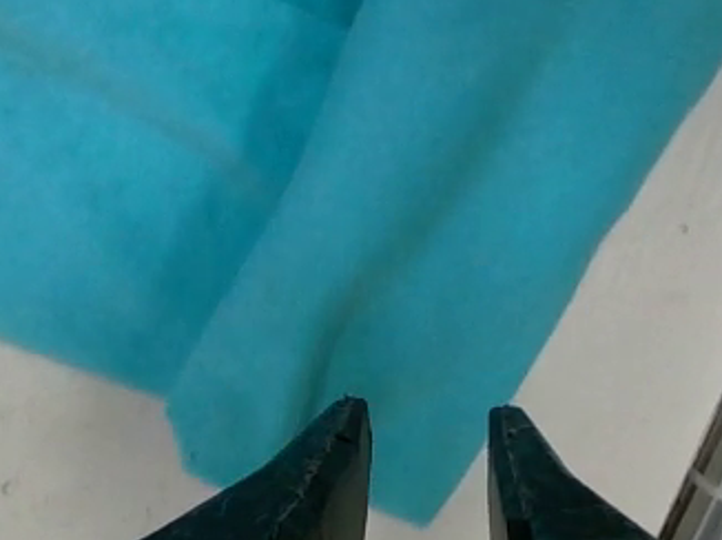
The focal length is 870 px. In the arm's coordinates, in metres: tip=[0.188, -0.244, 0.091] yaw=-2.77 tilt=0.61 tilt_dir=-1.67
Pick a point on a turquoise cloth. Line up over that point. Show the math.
Turquoise cloth: pixel (255, 102)
Going straight down, the gripper lands at: (366, 329)
Gap right in the picture ≈ -0.019 m
Gap up in the picture ≈ 0.047 m
Picture right, in the arm's axes = (cos(yaw), sin(yaw)) = (cos(-2.77), sin(-2.77)) = (-0.932, -0.363)
Picture up, in the arm's axes = (-sin(yaw), cos(yaw)) = (0.363, -0.932)
Move = gap right * picture right + gap up * picture up = -0.019 * (-0.932, -0.363) + 0.047 * (0.363, -0.932) = (0.035, -0.037) m
Target = tip + move = (0.188, -0.244) + (0.035, -0.037) = (0.223, -0.281) m
Distance to move = sqrt(0.035^2 + (-0.037)^2) = 0.051 m
Lined up before moving (within 0.02 m)? 0.051 >= 0.02, so no
